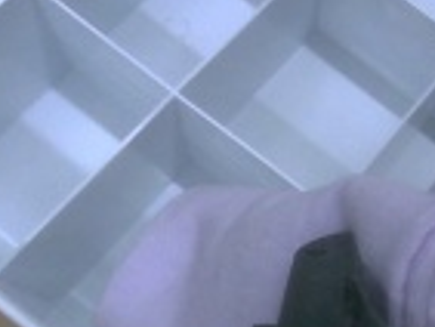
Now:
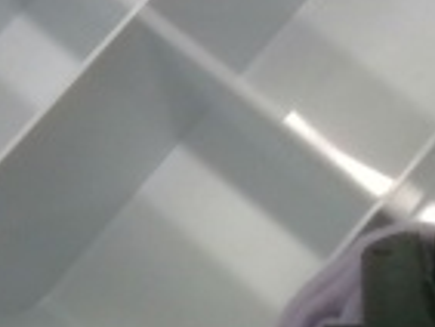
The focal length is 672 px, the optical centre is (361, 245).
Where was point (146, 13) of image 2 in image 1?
[178, 98]
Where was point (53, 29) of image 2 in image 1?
[79, 99]
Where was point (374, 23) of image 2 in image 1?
[308, 105]
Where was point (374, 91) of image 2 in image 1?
[309, 150]
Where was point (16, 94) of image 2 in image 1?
[50, 144]
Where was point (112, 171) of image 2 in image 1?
[134, 197]
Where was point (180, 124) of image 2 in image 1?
[177, 168]
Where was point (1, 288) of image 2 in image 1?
[56, 275]
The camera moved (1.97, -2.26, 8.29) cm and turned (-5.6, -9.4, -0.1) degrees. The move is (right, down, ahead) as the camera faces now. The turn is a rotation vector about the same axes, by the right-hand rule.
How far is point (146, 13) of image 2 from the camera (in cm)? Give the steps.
Match in image 1: (178, 98)
Lens distortion: small
With the camera's turn undone = (178, 98) rotated by (5.6, 9.4, 0.1) degrees = (290, 33)
Shift in x = 290 - 146 = 144 px
Pixels from centre = 290 - 361 = -71 px
Depth = (focal length * move right - pixels from centre * move ahead) / shift = (672 * 1.97 - (-71) * 8.29) / 144 = (1323.84 - (-588.59)) / 144 = 1912.43 / 144 = 13.3 cm
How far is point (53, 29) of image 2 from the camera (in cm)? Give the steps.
Match in image 1: (79, 99)
Lens distortion: small
With the camera's turn undone = (79, 99) rotated by (5.6, 9.4, 0.1) degrees = (196, 38)
Shift in x = 196 - 53 = 143 px
Pixels from centre = 196 - 361 = -165 px
Depth = (focal length * move right - pixels from centre * move ahead) / shift = (672 * 1.97 - (-165) * 8.29) / 143 = (1323.84 - (-1367.85)) / 143 = 2691.69 / 143 = 18.8 cm
